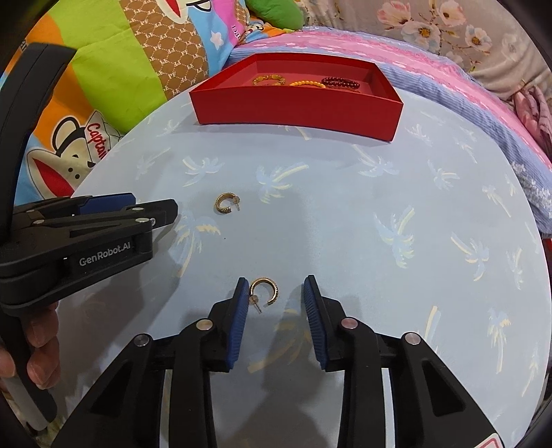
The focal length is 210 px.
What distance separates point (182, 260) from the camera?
5.58 inches

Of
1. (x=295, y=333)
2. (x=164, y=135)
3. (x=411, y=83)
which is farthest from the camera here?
(x=411, y=83)

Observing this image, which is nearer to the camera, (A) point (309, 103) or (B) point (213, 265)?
(B) point (213, 265)

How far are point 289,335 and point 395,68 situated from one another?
1.787 feet

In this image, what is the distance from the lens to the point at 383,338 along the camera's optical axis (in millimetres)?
70

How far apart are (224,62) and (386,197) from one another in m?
0.54

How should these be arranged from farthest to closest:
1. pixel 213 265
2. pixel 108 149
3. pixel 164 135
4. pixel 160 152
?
pixel 108 149 → pixel 164 135 → pixel 160 152 → pixel 213 265

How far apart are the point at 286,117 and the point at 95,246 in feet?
0.70

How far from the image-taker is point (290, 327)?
0.375ft

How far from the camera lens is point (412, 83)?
31.5 cm

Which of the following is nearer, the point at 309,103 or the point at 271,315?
the point at 271,315

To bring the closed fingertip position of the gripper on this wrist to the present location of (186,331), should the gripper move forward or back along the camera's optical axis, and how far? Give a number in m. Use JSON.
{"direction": "back", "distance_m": 0.057}

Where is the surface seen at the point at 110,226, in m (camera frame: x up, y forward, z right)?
(0.002, 0.069, -0.070)

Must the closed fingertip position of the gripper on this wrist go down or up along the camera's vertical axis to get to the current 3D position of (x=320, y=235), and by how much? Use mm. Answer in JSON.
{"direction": "up", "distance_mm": 34}

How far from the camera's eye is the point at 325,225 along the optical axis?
0.15 m

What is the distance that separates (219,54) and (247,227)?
51.9 cm

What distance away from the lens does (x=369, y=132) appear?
0.648 ft

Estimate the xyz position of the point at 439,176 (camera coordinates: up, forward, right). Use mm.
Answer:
(57, 170, 170)

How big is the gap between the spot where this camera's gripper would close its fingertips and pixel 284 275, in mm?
10

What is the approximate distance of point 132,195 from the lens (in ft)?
0.52

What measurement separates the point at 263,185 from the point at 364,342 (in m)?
0.14

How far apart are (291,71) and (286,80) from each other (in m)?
0.05

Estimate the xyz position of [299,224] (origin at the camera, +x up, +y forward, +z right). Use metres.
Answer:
(0.005, 0.151, 0.016)

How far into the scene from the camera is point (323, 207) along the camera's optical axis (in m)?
0.16

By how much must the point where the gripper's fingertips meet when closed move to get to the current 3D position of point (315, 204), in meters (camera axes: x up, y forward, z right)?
(0.057, 0.030, 0.028)

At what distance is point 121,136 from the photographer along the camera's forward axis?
0.30 m

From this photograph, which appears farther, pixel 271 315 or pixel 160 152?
pixel 160 152
